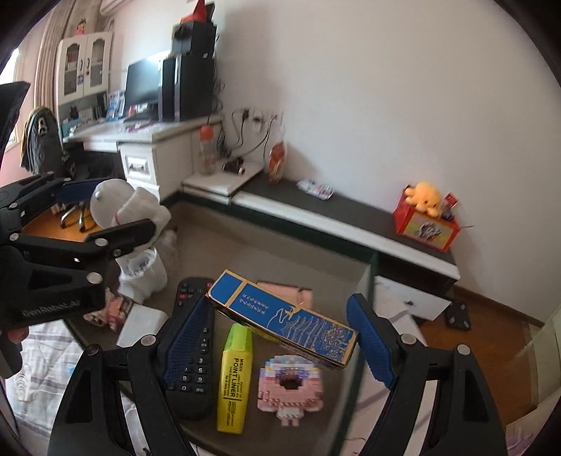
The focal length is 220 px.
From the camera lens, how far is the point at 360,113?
867 mm

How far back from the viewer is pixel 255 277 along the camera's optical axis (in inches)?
9.96

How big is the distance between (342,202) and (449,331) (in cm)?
107.5

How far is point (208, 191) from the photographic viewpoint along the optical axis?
0.987 meters

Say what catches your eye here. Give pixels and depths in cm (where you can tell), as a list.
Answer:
- yellow highlighter [235, 379]: 14.8 cm
- pink box [284, 291]
- black remote [193, 354]

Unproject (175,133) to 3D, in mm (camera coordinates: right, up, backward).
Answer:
(-471, 495, -843)

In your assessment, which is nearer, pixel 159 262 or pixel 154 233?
pixel 154 233

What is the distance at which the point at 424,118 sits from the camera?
740 mm

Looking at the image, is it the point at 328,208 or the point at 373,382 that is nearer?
the point at 373,382

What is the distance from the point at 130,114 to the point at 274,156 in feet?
4.391

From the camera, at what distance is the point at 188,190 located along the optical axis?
1.033 meters

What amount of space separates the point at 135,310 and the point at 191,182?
0.968 metres

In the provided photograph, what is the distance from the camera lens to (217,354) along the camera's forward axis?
172 millimetres

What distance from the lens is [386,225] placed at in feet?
3.200

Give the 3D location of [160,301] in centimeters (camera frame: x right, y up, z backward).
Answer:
(-12.6, -6.7, -20.4)

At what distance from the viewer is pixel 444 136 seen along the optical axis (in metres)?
0.743

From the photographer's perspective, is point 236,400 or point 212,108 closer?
point 236,400

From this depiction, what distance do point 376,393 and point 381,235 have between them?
0.857 metres
